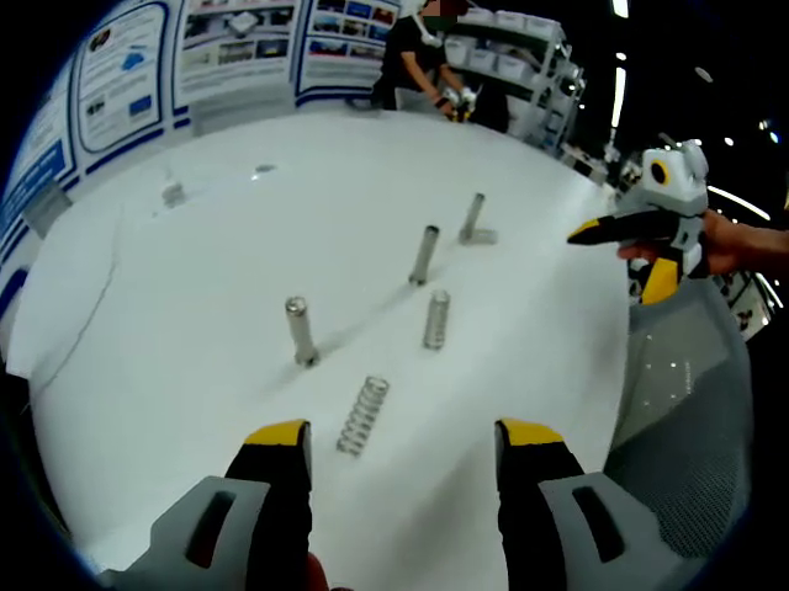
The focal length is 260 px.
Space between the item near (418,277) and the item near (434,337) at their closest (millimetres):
18
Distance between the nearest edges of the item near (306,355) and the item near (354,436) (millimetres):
35
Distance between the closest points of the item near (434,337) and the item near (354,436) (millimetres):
42
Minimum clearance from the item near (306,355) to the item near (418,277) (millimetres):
109
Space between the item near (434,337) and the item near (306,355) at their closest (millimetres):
76
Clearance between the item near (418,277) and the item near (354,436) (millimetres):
99
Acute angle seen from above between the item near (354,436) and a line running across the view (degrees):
71
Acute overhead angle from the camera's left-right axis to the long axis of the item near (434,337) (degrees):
77
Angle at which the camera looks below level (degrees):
46
